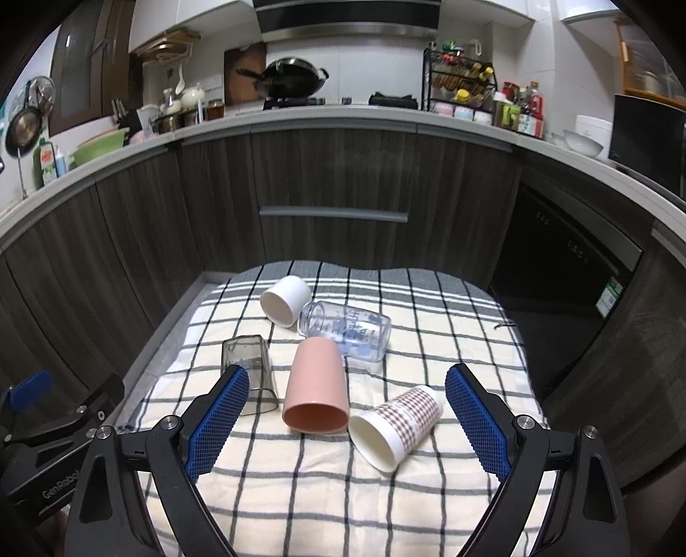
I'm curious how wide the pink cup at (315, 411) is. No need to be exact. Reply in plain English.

Around 7 cm across.

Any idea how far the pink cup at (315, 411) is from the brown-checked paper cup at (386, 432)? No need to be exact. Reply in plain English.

I get 10 cm.

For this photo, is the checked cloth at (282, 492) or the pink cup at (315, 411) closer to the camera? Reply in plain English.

The checked cloth, I think.

